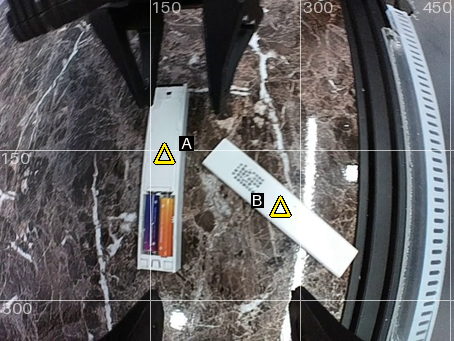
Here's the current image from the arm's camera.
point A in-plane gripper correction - 5 cm to the left, 3 cm up
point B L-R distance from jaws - 4 cm to the right
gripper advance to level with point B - 10 cm
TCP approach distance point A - 11 cm
